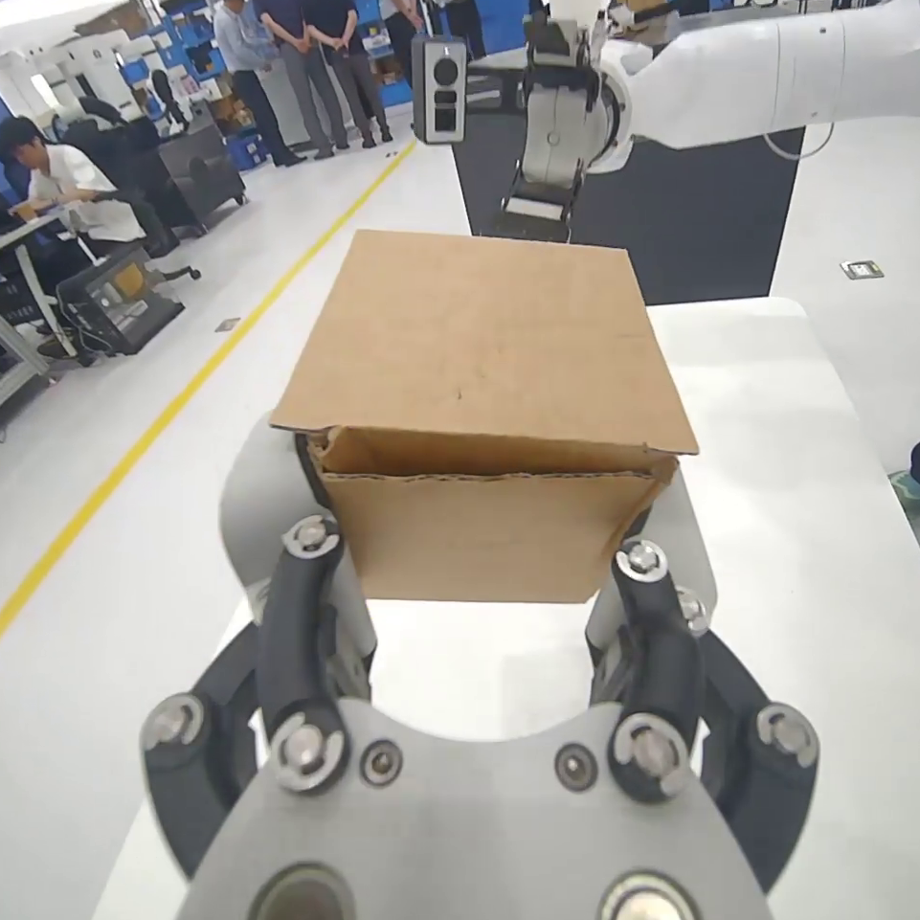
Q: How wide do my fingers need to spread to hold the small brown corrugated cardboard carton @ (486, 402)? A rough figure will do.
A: 8 centimetres
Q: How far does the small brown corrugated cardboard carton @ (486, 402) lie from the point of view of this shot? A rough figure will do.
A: 9 centimetres
